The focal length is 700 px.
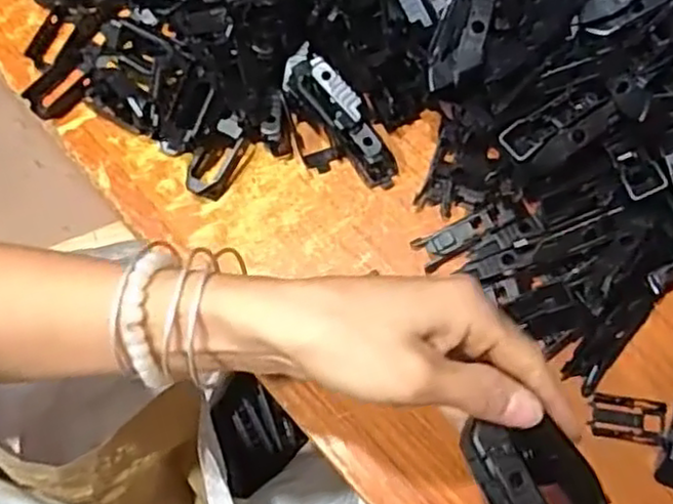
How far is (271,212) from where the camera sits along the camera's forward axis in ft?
1.389

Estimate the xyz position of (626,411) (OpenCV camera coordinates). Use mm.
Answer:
(156, 86, 367)

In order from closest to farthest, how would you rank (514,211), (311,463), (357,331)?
(357,331) < (514,211) < (311,463)

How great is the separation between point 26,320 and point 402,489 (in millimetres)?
198

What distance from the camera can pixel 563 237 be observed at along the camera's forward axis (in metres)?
0.373

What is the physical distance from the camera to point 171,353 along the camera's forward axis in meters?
0.298

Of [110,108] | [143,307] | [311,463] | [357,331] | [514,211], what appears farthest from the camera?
[311,463]

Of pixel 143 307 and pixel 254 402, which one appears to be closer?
pixel 143 307

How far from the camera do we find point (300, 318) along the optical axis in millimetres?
265

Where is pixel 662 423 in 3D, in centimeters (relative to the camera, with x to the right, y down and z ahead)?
(17.3, 9.2, 36.2)

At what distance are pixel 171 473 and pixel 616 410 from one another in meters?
0.297

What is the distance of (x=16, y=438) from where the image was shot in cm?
41.7

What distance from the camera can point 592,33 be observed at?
0.370 m

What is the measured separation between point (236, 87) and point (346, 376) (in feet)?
0.742

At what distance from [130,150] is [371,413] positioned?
0.218 meters

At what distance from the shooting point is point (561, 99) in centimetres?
36.7

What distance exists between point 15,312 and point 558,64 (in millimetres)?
284

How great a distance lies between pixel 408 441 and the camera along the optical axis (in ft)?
1.216

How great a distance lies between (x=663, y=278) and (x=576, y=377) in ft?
0.236

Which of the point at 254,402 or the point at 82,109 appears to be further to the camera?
the point at 254,402

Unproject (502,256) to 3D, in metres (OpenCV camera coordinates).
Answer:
(0.092, 0.003, 0.385)

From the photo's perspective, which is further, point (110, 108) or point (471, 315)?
point (110, 108)

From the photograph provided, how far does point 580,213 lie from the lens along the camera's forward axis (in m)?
0.375
